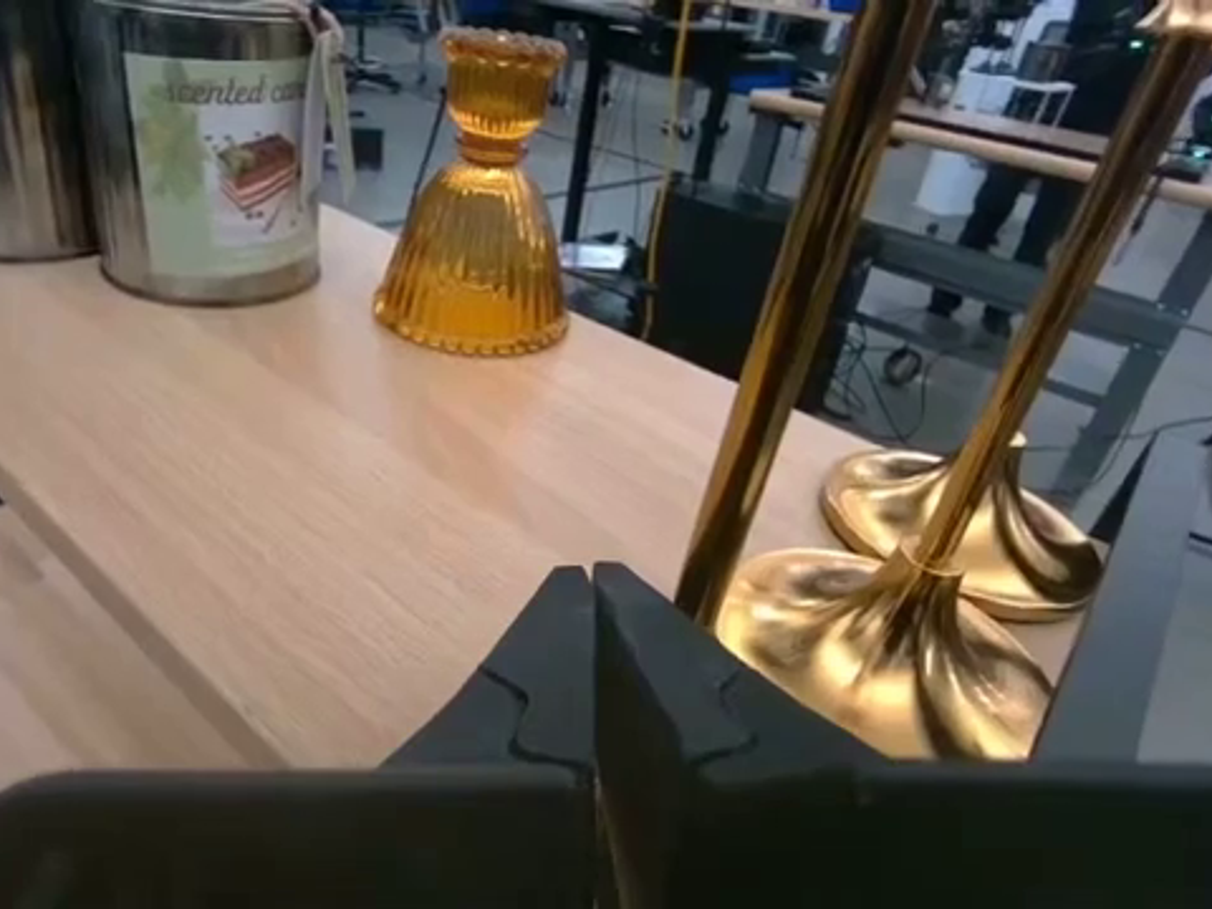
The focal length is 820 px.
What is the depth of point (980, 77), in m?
2.325
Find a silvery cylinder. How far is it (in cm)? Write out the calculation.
Position in the image: (195, 64)
Edges: (90, 153), (302, 147)
Size in the image = sqrt((302 - 90)**2 + (153 - 147)**2) = 212 px
Real size ~ 6.6 cm
Depth = focal length * real size / size in the image = 820 * 6.6 / 212 = 25.5 cm
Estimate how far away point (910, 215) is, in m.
3.310
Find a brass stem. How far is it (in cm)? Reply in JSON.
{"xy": [806, 248], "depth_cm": 8.0}
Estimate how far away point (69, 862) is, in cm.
3.5
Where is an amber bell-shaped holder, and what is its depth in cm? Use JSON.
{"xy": [470, 294], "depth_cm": 26.8}
